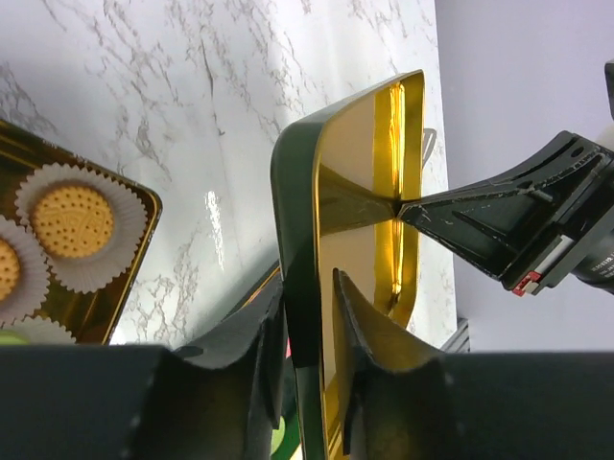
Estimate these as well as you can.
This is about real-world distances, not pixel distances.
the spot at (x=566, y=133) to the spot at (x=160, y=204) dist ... 27 cm.
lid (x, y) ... (x=355, y=191)
